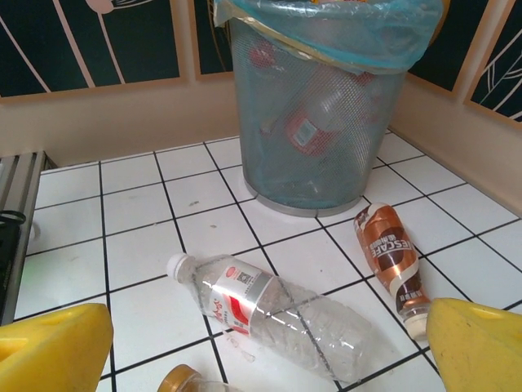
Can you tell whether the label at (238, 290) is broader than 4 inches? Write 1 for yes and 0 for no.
0
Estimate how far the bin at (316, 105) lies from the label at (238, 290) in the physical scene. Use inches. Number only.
8
